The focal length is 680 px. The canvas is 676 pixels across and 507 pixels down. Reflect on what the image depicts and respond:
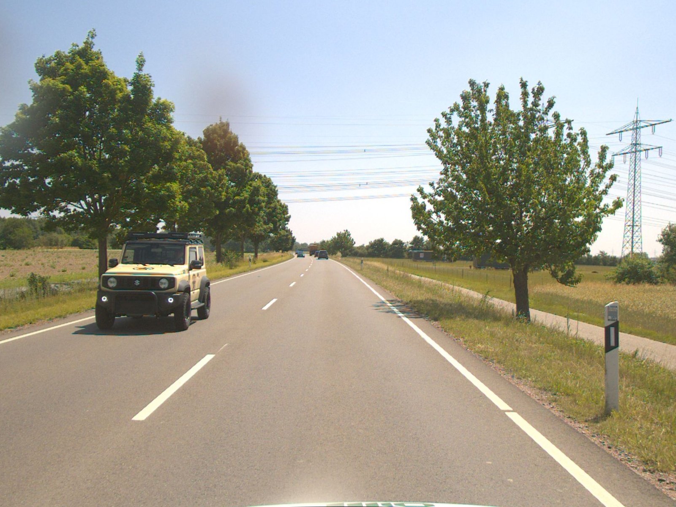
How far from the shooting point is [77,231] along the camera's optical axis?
29418mm

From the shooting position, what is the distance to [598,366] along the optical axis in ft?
33.7

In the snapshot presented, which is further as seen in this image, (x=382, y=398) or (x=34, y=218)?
(x=34, y=218)

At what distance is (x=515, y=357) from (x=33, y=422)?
6.55 m

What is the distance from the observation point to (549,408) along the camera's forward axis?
22.5 ft

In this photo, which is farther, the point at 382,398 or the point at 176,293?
the point at 176,293

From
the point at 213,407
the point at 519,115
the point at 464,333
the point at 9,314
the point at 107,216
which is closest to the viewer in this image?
the point at 213,407

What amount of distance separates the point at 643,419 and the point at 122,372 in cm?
592

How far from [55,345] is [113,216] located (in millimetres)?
18262

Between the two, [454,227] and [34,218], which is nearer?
[454,227]

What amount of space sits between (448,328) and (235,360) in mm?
5632

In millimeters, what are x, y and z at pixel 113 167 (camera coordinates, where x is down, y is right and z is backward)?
(-3122, -8562, -26072)

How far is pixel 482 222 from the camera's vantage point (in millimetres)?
19762

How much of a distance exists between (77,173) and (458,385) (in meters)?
21.2

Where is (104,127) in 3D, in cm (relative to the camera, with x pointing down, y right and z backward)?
(-466, -907, -2654)

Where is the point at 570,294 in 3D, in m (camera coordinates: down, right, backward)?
(2.06, 12.14, -35.58)

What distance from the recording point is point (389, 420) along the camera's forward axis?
6.26m

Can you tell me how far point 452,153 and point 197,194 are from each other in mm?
23999

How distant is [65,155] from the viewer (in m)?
25.0

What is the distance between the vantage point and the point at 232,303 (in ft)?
63.8

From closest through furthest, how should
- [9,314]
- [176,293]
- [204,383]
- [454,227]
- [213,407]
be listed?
[213,407], [204,383], [176,293], [9,314], [454,227]

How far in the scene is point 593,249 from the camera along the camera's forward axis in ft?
60.2

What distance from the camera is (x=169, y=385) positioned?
7688mm
